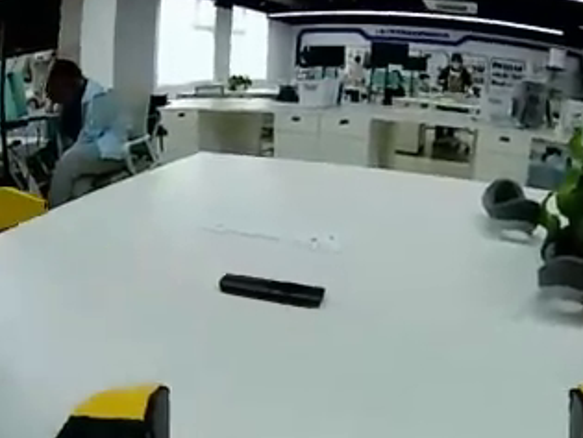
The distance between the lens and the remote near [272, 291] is 53 cm.
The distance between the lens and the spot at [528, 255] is 61 cm.
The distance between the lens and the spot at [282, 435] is 31 cm.
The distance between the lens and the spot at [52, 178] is 196 cm.
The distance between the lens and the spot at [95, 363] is 39 cm.
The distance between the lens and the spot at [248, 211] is 85 cm.
